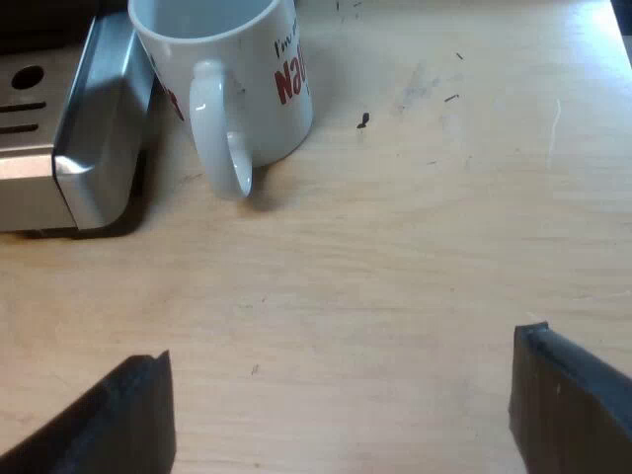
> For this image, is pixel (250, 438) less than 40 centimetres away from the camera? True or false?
True.
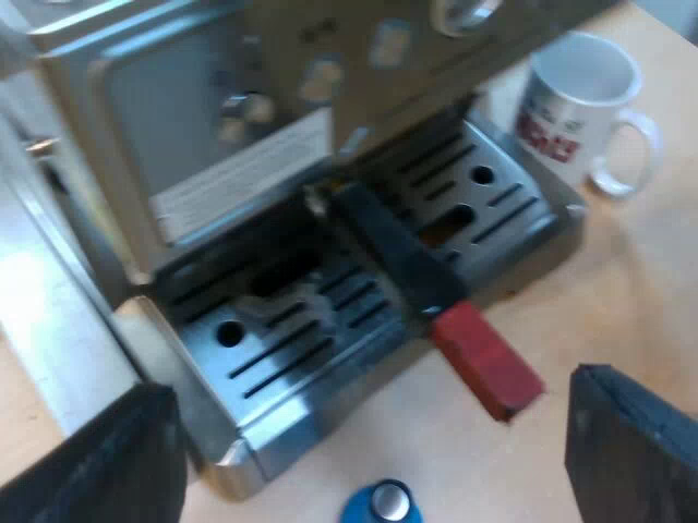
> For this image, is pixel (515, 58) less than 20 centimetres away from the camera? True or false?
False.
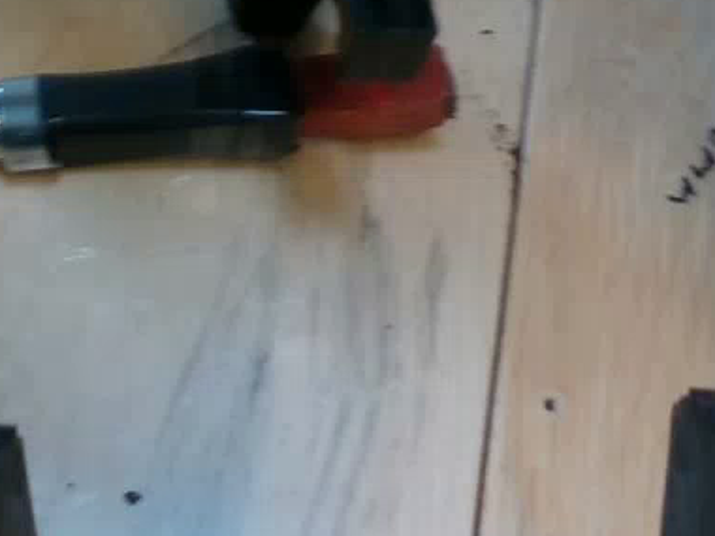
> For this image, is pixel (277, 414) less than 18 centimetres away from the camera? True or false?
False.
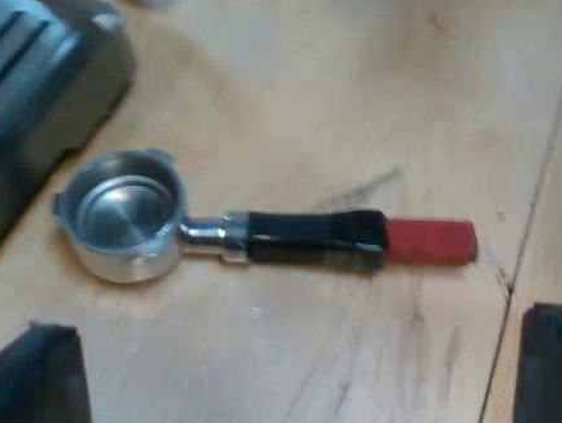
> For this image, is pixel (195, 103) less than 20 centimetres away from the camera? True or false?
False.
